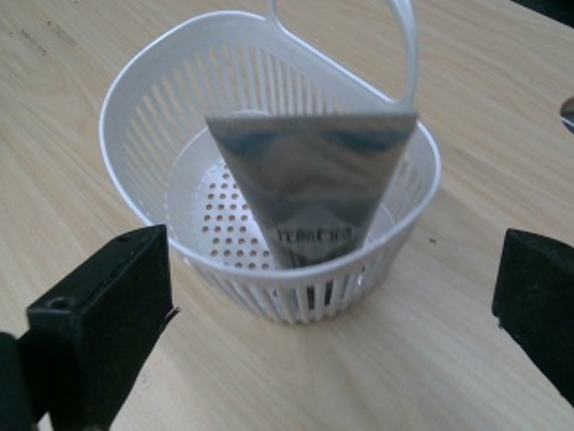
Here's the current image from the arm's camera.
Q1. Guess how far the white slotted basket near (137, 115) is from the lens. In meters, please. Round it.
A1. 0.21 meters.

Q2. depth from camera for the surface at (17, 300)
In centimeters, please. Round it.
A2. It's roughly 25 centimeters from the lens.

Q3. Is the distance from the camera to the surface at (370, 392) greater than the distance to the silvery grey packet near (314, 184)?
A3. Yes.

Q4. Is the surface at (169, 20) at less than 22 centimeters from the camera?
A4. No.

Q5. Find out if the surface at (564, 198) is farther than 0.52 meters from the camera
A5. No.

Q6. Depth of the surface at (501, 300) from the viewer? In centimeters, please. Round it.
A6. Somewhere near 9 centimeters.

